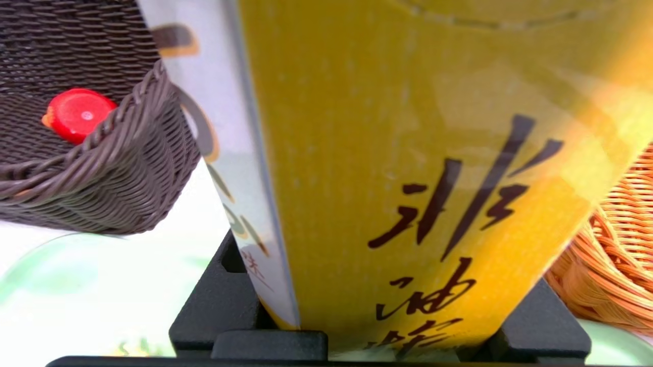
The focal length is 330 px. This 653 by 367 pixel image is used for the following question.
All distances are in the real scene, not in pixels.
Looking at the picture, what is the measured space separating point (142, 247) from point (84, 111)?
12.1 centimetres

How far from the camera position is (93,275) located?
0.212 m

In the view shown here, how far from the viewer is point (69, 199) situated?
0.159 meters

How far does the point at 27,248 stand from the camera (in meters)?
0.229

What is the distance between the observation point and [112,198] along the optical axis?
0.613 feet

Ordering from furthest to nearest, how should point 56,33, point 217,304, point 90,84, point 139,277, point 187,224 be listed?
point 90,84
point 56,33
point 187,224
point 139,277
point 217,304

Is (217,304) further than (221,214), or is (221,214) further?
(221,214)

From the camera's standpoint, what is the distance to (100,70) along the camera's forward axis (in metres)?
0.299

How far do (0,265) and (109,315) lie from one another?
96 millimetres

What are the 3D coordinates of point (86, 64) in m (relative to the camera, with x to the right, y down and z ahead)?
(-0.220, -0.110, 0.298)

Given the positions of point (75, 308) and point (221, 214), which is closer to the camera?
point (75, 308)

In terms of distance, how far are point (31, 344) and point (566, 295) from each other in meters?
0.302

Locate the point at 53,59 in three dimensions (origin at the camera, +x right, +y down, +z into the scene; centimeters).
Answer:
(-25.3, -11.6, 30.0)

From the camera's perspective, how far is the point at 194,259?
0.222 meters

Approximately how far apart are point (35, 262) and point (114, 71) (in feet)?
0.579

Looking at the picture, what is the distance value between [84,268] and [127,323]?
2.11 inches

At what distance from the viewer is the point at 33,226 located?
0.242 metres

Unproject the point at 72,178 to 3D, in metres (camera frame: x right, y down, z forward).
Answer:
(-0.112, -0.003, 0.143)

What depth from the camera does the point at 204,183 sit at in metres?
0.270

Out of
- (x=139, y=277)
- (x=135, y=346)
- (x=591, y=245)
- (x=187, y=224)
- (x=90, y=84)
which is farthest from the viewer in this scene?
(x=90, y=84)

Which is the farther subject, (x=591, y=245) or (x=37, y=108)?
(x=37, y=108)

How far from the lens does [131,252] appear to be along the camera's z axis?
0.725 feet

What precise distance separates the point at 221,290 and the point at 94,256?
0.656ft
